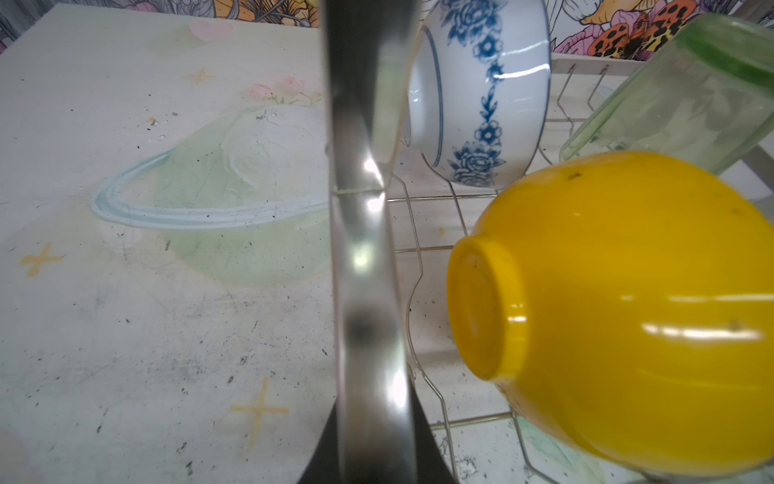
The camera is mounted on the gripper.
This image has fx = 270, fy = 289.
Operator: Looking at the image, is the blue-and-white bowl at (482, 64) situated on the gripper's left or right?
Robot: right
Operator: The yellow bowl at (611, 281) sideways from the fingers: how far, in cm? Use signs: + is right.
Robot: +6.3
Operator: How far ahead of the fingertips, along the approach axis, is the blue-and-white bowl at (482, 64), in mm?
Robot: 75
